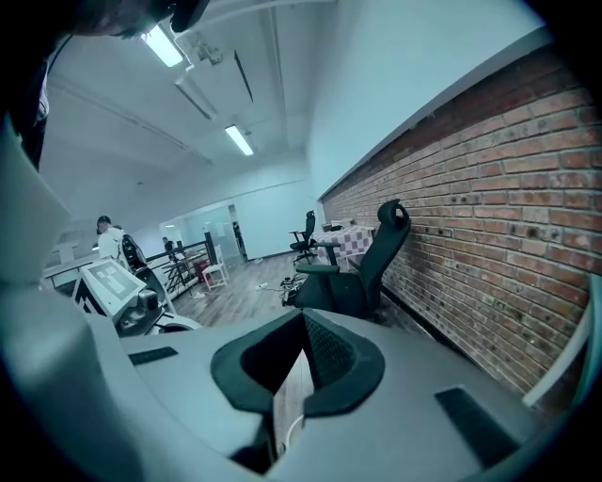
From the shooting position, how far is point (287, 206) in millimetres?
4006

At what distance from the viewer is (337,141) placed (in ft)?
4.827

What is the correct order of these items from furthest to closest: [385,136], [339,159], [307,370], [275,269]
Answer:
[275,269] > [339,159] > [307,370] > [385,136]

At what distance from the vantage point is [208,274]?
2880 mm

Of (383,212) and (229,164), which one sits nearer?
(383,212)

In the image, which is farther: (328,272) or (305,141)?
(305,141)

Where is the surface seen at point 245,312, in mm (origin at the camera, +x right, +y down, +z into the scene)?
(-753, 942, 1650)

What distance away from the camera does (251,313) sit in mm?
1605

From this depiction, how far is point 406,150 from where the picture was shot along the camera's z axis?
721 mm

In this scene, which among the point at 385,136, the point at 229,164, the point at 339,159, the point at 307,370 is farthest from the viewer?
the point at 229,164

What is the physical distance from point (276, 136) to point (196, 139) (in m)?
1.878

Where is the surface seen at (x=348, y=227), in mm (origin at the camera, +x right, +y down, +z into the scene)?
(613, -169, 1892)

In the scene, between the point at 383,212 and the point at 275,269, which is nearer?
the point at 383,212

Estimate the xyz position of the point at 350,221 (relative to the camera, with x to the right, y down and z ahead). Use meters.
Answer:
(0.689, -0.266, 2.032)

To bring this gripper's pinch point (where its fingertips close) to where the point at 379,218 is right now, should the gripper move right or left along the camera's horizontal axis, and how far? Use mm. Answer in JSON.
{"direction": "right", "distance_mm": 573}

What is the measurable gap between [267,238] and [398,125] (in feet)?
12.863

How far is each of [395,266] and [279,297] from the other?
1.499m

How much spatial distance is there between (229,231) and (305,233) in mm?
2671

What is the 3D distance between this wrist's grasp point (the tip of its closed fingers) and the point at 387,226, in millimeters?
1008

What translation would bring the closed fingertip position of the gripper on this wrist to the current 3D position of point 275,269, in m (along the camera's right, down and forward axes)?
(-0.628, 0.611, 2.943)

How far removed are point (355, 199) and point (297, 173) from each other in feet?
8.729

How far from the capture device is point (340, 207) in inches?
95.91

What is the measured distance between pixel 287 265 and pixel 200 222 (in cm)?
340.5

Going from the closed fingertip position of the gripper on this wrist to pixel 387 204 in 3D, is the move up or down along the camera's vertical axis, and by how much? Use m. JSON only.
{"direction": "up", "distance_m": 0.290}

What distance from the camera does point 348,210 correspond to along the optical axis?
6.929 feet

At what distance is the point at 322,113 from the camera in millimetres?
1595

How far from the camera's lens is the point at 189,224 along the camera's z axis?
408.5 centimetres
